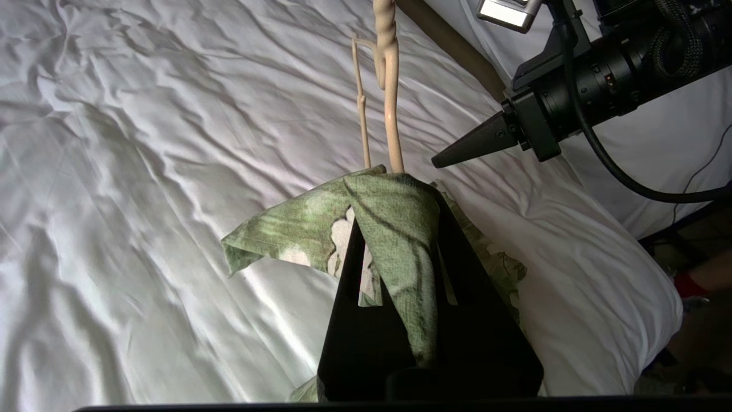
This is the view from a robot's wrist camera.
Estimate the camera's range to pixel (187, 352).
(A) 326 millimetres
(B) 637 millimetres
A
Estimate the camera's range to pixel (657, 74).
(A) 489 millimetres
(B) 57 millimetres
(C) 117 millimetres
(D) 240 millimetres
D
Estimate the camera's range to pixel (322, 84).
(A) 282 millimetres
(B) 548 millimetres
B
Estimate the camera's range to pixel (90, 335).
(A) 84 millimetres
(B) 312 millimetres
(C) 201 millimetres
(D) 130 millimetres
B
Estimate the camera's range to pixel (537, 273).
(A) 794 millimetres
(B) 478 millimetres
B
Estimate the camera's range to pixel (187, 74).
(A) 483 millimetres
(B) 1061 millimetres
A
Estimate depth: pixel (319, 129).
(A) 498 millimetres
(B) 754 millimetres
A
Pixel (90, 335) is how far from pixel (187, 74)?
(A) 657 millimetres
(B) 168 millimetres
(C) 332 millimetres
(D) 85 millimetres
C
